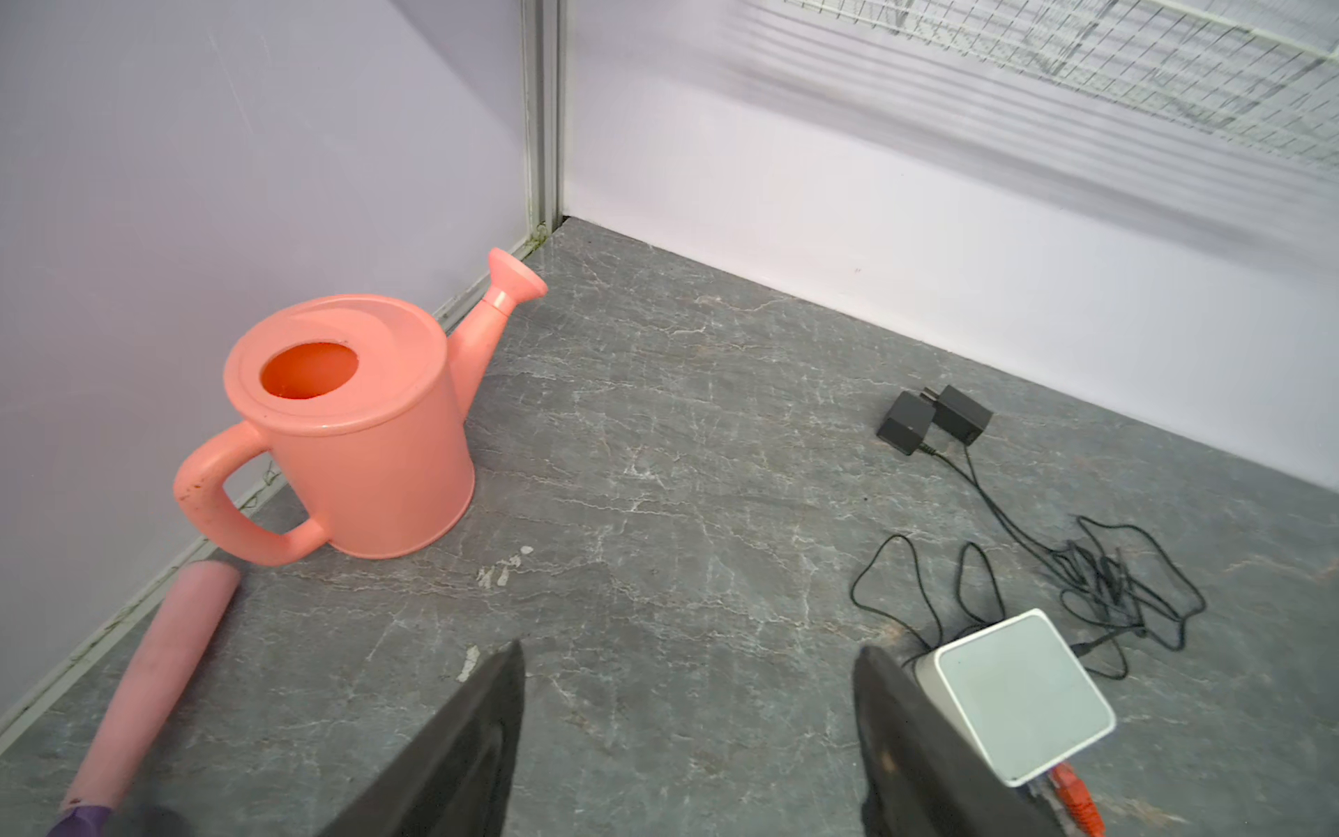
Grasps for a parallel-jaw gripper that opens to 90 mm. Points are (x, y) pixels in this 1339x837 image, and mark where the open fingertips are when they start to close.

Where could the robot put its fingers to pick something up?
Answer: [[875, 411], [929, 445]]

